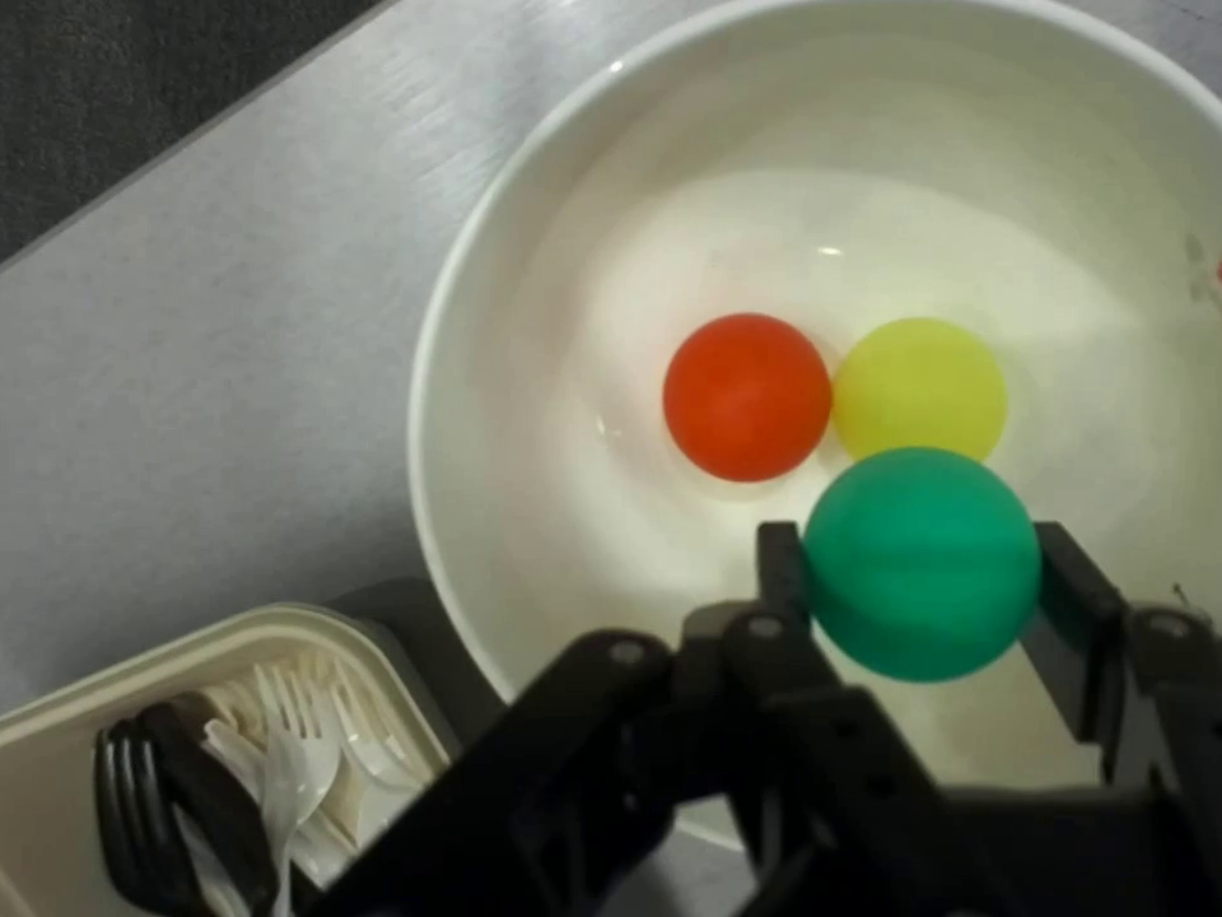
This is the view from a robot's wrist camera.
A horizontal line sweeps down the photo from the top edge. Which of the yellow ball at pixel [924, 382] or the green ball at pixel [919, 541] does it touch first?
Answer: the yellow ball
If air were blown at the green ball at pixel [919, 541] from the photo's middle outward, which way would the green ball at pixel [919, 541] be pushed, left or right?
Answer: right
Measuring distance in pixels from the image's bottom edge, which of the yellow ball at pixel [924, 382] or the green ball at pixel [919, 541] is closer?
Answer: the green ball
